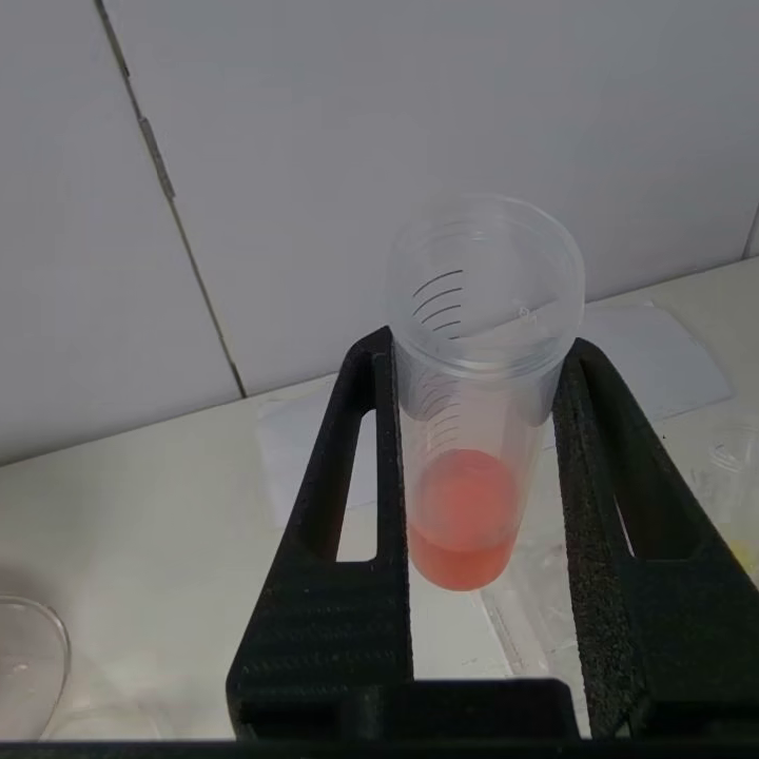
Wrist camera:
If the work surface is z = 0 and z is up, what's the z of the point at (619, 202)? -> It's 3.1 in up.
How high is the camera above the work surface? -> The camera is at 13.3 in.
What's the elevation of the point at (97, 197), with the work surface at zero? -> Its height is 6.4 in.
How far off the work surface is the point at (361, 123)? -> It's 6.7 in up.
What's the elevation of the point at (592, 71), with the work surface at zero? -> It's 6.8 in up.
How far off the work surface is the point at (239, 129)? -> It's 7.1 in up.
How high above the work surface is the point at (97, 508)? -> It's 0.0 in up.
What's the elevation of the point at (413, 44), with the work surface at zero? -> Its height is 8.1 in.
